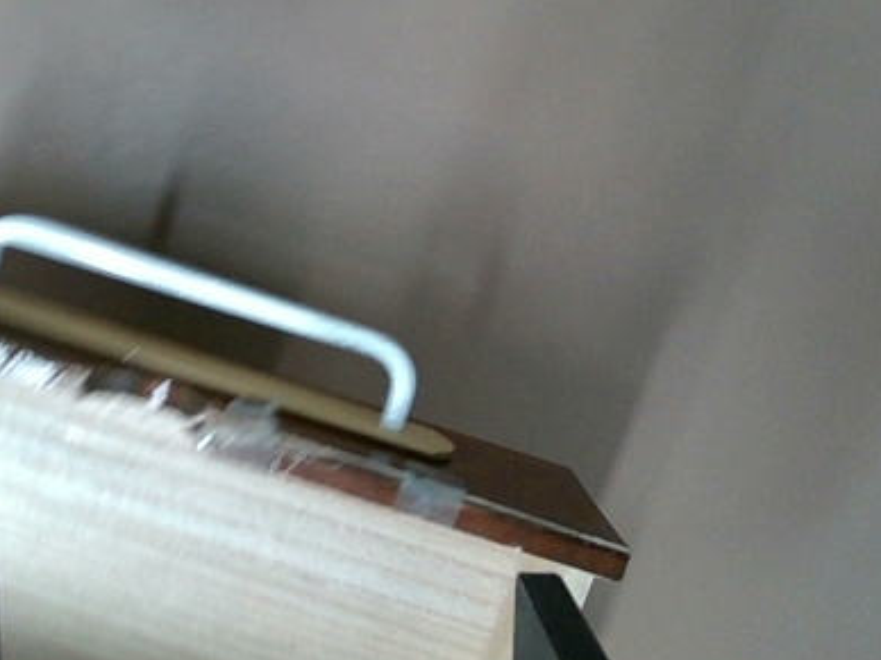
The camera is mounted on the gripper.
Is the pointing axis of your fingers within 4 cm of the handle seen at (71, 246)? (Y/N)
N
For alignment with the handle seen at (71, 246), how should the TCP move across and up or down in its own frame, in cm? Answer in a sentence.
To center the handle seen at (71, 246) on the tool axis, the gripper moves 7.9 cm to the left and 5.4 cm up.
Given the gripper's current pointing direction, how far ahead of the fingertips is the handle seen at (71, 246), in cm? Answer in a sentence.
The gripper's remaining advance to be level with the handle seen at (71, 246) is 16.3 cm.
